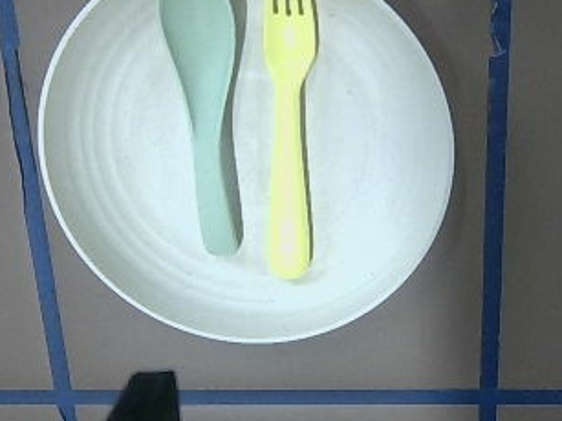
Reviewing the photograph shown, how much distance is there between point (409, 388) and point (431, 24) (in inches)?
7.99

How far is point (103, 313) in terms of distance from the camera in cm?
48.4

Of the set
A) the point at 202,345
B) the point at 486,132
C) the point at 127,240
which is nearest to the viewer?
the point at 486,132

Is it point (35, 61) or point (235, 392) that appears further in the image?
point (235, 392)

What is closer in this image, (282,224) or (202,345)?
(282,224)

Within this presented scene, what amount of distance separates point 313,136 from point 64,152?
0.401 feet

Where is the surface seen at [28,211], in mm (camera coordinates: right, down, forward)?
(-131, 0, 466)

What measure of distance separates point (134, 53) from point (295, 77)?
8.0 centimetres

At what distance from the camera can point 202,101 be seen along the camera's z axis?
41.7 centimetres

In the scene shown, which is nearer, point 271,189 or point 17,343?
point 271,189

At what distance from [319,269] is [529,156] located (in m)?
0.12

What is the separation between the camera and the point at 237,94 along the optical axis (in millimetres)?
429

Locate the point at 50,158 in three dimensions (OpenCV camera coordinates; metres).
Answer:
(-0.110, -0.025, 0.427)

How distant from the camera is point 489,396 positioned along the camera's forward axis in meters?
0.47

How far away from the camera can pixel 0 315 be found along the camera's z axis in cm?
49.1

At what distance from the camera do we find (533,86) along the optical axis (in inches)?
16.03

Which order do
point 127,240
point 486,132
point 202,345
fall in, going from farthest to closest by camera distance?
point 202,345 > point 127,240 > point 486,132

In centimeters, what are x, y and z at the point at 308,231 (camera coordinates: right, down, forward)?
(1.4, 1.1, 43.9)

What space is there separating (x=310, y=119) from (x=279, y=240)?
0.209 feet

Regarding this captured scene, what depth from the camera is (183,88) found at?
1.380 feet

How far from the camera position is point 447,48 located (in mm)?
407

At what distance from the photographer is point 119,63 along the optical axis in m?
0.42

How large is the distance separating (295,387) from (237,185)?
123 millimetres
